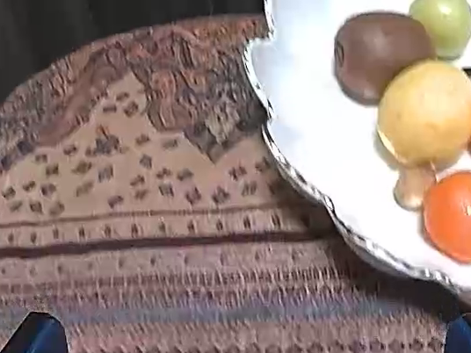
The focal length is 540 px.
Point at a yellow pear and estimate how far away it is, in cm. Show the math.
Location: (428, 112)
Endpoints: (424, 168), (431, 58)
Size in pixels = √((431 - 424)² + (168 - 58)²) = 110 px
Real size ≈ 6.0 cm
Depth = focal length × real size / size in pixels = 540 × 6.0 / 110 = 29.5 cm
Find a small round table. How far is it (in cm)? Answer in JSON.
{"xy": [173, 243], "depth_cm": 29.5}
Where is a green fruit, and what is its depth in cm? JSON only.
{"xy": [442, 20], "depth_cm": 33.2}
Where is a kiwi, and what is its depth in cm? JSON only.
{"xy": [378, 54], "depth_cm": 30.4}
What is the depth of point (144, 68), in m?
0.384
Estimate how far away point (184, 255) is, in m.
0.291
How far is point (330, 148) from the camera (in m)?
0.303
